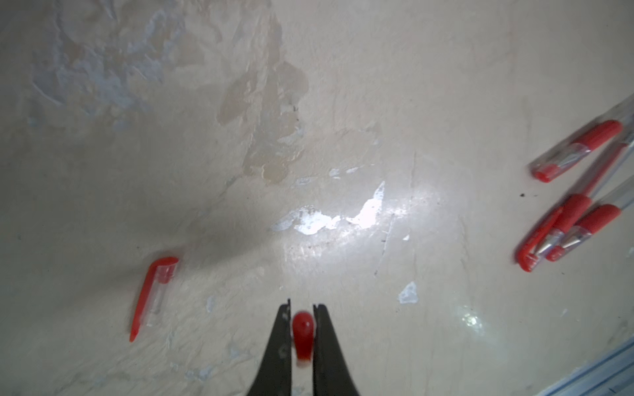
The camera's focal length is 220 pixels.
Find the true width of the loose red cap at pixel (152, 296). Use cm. That'd be about 1.2 centimetres.
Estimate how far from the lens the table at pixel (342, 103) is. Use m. It's 0.122 metres away.
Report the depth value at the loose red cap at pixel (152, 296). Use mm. I'd estimate 124 millimetres.
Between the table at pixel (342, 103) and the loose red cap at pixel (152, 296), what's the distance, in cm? My estimate is 14.6 centimetres.
